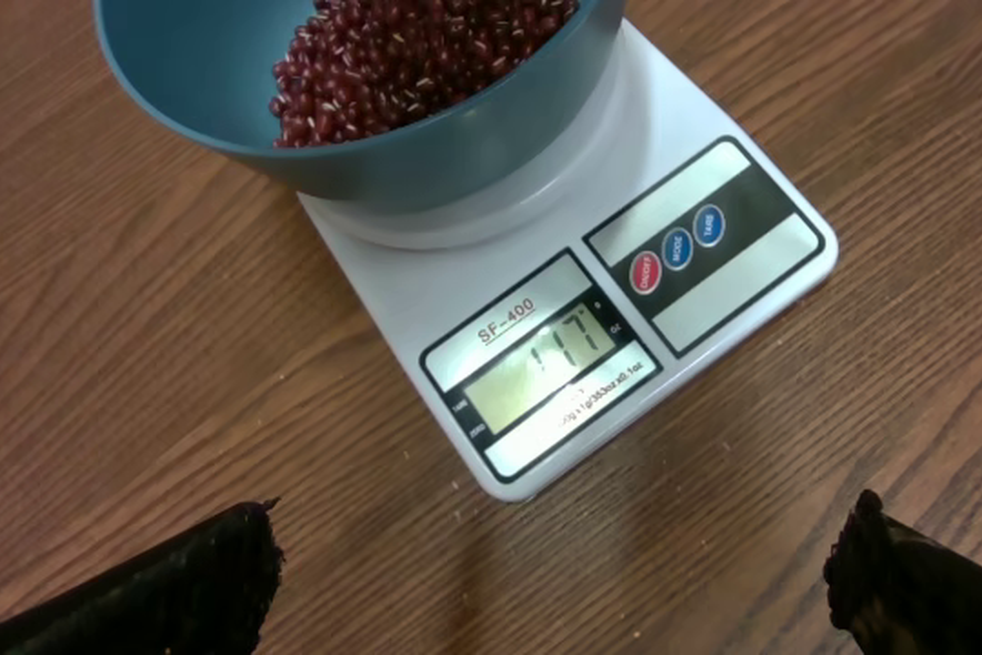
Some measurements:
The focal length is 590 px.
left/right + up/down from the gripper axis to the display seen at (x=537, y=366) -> Left 0.9 cm; down 3.0 cm
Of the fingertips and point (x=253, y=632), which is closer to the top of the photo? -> The fingertips
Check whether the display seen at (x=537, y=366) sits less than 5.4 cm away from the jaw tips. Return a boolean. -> False
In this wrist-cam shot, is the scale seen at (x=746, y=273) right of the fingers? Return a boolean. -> True
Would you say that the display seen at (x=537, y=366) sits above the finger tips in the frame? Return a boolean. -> True
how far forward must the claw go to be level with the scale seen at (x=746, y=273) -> 12.3 cm
